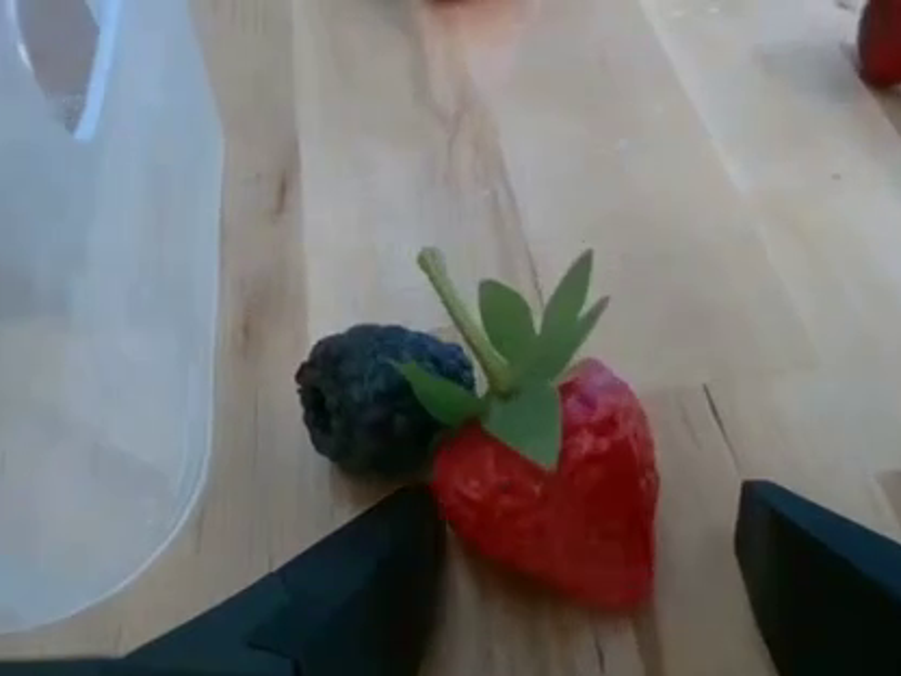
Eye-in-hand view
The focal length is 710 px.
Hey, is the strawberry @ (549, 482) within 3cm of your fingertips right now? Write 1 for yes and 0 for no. 1
